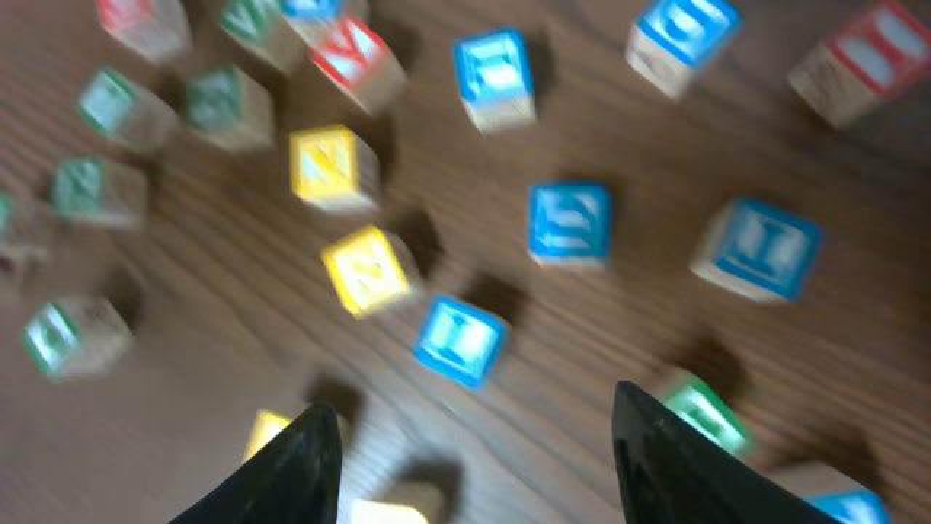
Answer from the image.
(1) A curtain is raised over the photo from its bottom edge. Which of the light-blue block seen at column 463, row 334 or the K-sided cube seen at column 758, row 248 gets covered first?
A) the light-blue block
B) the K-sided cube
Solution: A) the light-blue block
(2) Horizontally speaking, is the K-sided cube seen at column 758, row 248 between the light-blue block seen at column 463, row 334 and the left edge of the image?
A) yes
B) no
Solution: B) no
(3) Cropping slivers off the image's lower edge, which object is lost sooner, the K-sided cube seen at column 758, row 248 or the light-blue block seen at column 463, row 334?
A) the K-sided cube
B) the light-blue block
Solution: B) the light-blue block
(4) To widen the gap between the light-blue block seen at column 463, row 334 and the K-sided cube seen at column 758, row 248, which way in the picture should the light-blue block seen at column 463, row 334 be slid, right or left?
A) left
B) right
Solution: A) left
